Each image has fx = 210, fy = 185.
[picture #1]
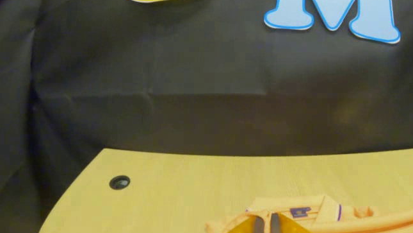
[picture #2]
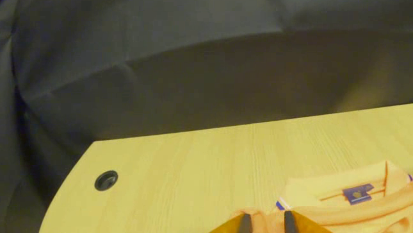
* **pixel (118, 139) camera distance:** 48.3 centimeters.
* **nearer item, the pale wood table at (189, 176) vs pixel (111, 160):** The pale wood table at (189, 176).
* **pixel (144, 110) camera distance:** 44.3 centimeters.
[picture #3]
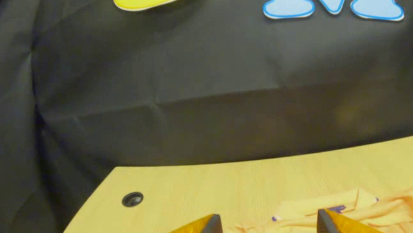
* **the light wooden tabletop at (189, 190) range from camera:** 42.2 centimeters.
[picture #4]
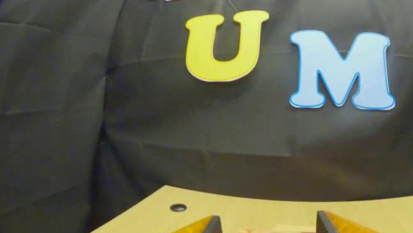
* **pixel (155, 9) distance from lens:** 93.1 centimeters.
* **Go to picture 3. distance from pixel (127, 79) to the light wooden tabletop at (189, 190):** 34.7 centimeters.
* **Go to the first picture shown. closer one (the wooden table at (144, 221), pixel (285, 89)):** The wooden table at (144, 221).
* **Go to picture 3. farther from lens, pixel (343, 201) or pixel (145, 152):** Pixel (145, 152).
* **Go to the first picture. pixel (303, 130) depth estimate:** 49.7 centimeters.
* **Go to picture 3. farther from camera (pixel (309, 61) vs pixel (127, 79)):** Pixel (127, 79).
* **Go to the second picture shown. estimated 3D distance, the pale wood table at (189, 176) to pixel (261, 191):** 11.7 centimeters.
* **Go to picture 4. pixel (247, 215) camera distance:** 56.2 centimeters.
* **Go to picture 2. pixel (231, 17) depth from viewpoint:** 31.2 centimeters.
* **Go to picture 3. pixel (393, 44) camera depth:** 31.9 centimeters.
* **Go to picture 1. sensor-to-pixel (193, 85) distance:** 50.4 centimeters.
